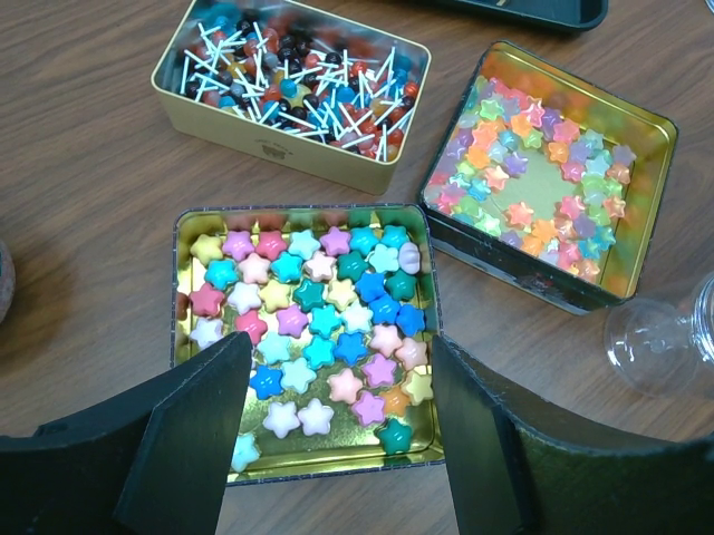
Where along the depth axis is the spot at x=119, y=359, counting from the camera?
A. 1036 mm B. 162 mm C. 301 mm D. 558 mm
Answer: C. 301 mm
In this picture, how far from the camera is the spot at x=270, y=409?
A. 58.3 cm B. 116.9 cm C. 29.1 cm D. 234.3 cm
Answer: C. 29.1 cm
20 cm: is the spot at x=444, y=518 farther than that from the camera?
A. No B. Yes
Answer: B. Yes
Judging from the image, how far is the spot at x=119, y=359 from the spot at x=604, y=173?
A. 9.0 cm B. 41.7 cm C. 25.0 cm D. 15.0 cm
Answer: B. 41.7 cm
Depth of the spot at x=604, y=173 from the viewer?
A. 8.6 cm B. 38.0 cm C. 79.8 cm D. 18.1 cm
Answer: B. 38.0 cm
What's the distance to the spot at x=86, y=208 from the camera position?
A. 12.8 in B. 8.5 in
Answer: A. 12.8 in
